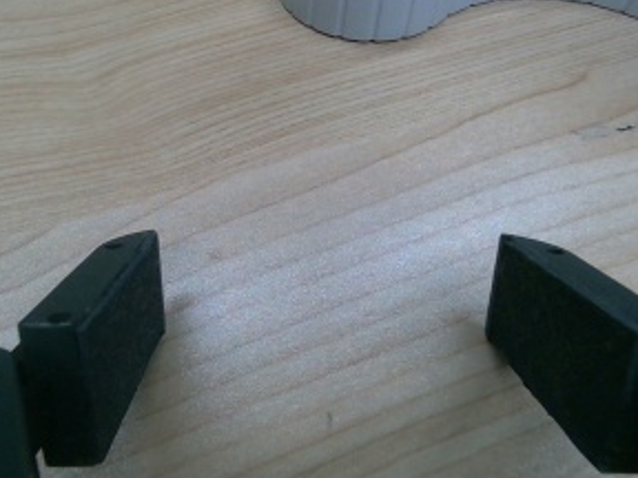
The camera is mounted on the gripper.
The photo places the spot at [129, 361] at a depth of 8cm.
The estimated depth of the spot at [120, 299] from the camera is 8cm.
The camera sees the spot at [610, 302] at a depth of 8cm.
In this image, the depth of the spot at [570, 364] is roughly 9cm.
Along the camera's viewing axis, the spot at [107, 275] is 8cm out.
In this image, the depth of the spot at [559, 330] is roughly 9cm.
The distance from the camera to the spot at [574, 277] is 9cm.
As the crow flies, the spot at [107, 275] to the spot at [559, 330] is 8cm.
